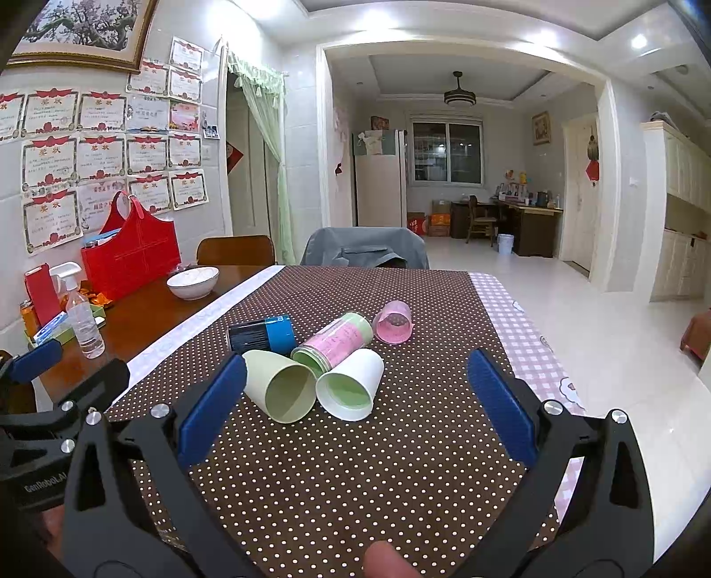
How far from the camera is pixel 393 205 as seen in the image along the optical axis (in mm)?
3943

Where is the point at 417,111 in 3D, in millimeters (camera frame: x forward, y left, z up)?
(4361, -1142, 3055)

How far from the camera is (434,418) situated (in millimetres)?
302

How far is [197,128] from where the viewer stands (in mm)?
1231

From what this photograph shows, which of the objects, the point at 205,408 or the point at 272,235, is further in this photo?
the point at 272,235

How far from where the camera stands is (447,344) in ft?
1.510

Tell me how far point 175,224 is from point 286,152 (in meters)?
1.503

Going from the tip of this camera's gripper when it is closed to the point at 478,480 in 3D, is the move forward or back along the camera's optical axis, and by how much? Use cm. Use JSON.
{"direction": "forward", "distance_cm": 7.5}

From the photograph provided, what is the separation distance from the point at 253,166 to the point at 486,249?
3460 mm

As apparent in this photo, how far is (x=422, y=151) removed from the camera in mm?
4692

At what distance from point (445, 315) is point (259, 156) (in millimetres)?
2400

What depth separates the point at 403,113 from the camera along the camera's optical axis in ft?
14.424

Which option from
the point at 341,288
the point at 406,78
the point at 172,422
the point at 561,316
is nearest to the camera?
the point at 172,422

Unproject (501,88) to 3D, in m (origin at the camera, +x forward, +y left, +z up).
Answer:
(3.191, -2.338, 3.021)

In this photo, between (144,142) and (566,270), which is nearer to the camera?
(144,142)

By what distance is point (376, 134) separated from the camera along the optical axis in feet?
11.969

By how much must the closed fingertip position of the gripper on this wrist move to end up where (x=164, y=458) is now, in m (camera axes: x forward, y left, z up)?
(-0.085, 0.049, -0.009)

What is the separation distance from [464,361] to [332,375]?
225 mm

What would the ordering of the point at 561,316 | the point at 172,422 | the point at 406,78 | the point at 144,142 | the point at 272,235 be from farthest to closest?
the point at 406,78
the point at 272,235
the point at 561,316
the point at 144,142
the point at 172,422

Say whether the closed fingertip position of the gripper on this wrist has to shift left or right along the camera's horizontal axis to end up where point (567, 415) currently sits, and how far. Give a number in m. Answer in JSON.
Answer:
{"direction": "right", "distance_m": 0.063}

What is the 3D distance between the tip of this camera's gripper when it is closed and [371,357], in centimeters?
23.9

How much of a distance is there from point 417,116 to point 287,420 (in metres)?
5.315

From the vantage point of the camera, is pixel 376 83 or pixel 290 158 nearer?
pixel 290 158

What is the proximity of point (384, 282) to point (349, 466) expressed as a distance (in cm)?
56.1

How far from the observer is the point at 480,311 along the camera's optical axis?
1.794ft

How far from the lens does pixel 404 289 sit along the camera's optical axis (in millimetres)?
714

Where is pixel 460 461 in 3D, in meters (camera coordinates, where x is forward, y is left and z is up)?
(0.234, -0.113, -0.203)
